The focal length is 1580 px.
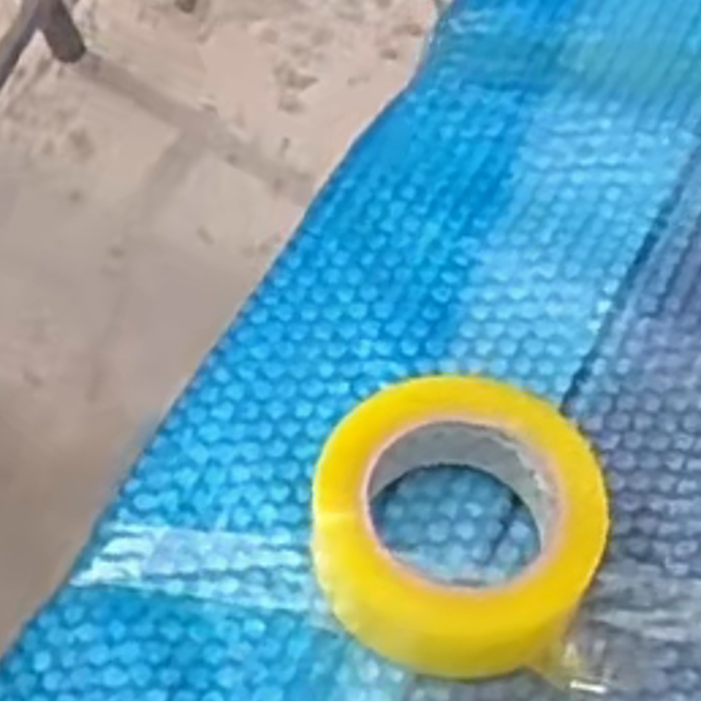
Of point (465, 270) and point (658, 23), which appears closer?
point (465, 270)

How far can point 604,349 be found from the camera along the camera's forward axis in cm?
74.2

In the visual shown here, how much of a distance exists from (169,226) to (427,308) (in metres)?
1.036

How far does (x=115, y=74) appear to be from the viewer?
183.5 cm

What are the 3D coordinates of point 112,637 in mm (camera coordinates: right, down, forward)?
(-97, 117, 650)

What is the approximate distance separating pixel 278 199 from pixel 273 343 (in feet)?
3.425

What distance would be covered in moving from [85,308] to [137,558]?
1067mm

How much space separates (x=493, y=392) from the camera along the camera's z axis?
68.6 cm

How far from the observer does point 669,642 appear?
2.161ft

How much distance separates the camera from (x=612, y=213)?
79.4 cm

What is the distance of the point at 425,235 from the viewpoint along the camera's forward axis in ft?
2.544

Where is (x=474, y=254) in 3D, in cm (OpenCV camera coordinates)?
(6.0, -4.7, 77.1)

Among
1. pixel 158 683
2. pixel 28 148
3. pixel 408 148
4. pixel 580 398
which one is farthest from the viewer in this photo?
pixel 28 148

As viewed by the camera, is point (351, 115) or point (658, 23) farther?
point (351, 115)

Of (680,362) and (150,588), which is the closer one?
(150,588)

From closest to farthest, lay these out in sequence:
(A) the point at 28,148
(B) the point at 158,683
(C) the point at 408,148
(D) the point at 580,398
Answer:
(B) the point at 158,683
(D) the point at 580,398
(C) the point at 408,148
(A) the point at 28,148

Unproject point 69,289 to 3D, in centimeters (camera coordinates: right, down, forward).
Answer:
(-30.1, -6.6, 171.3)

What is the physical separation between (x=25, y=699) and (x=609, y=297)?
32.6 cm

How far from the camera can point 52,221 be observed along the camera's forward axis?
5.714 feet

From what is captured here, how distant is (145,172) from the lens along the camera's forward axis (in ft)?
5.999

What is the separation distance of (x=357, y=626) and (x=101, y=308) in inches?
43.79

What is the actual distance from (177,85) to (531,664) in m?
1.356

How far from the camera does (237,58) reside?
75.67 inches
